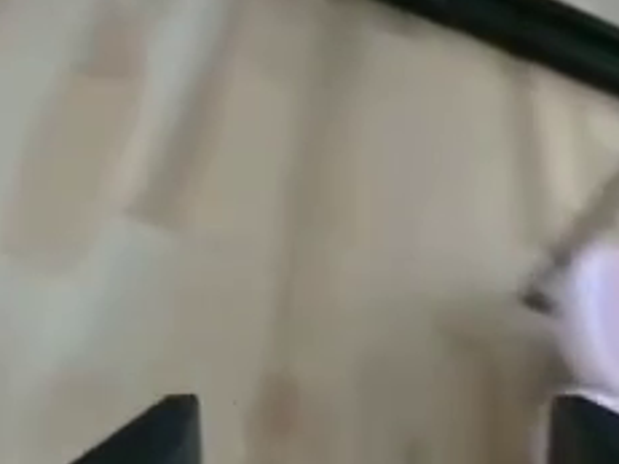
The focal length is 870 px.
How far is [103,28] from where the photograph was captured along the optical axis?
50.9 centimetres

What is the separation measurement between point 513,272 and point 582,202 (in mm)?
103

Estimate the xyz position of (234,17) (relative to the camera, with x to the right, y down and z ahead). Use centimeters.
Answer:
(-4.7, -13.5, 56.1)

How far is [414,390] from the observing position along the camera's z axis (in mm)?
421

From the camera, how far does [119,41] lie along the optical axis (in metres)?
0.507

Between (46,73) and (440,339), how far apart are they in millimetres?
249

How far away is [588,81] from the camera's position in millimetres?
674

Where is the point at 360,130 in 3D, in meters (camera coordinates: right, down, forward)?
(0.031, -0.061, 0.535)

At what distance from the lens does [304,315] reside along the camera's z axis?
0.426 meters

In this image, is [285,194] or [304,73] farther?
[304,73]

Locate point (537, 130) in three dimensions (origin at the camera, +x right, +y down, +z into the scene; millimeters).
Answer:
(157, -70, 608)

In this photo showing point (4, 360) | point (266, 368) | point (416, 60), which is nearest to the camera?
point (4, 360)

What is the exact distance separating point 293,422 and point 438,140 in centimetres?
24.1

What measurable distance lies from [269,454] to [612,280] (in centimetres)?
18.4

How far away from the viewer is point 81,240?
1.332 feet

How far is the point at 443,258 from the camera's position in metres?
0.489

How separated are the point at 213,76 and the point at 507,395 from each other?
0.805 feet

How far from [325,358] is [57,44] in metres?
0.229

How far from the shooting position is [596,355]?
38.0 cm

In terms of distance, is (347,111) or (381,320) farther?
(347,111)

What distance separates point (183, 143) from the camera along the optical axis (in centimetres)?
47.2

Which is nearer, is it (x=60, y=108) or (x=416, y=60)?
(x=60, y=108)

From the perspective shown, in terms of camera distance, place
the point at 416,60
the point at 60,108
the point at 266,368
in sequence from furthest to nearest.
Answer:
the point at 416,60 → the point at 60,108 → the point at 266,368
